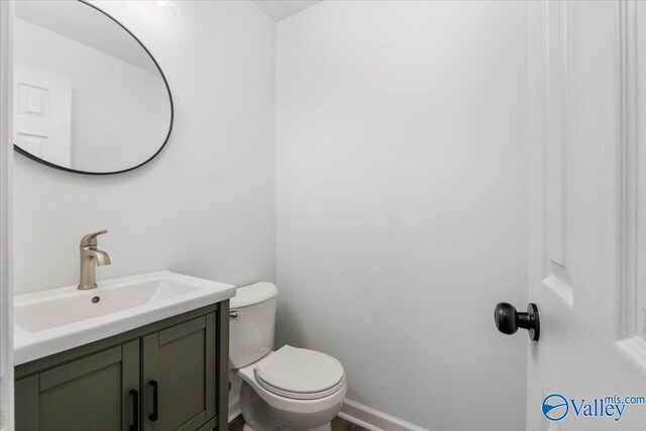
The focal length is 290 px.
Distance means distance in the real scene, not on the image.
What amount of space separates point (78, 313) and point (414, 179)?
1.50 m

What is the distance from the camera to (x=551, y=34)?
435 mm

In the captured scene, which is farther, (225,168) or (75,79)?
(225,168)

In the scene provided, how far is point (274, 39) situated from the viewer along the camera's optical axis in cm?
197

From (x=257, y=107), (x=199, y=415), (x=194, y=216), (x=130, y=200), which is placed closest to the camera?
(x=199, y=415)

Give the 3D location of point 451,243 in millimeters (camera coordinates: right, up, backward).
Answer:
(627, -138, -1404)

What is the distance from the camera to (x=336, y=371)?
1.35 m

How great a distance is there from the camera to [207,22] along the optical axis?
1.54 m

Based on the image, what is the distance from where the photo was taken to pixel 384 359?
1.58 meters

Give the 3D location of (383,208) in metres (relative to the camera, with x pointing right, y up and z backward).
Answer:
(0.33, 0.04, -1.58)

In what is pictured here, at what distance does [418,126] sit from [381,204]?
44cm

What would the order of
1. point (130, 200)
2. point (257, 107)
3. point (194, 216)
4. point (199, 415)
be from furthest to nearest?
point (257, 107), point (194, 216), point (130, 200), point (199, 415)

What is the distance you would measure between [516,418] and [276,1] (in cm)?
254

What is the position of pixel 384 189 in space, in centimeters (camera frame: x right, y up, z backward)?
(33, 14, -158)

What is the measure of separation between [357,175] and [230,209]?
2.49 ft

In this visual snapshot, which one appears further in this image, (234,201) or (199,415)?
(234,201)

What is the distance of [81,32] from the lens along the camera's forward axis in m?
1.09

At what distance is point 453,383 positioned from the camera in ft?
4.58

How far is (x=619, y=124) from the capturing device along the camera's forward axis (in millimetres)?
247

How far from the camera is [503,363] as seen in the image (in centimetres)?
129

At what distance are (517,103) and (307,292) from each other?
1.48 m

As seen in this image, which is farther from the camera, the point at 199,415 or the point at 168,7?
the point at 168,7

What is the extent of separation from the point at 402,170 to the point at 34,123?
150cm
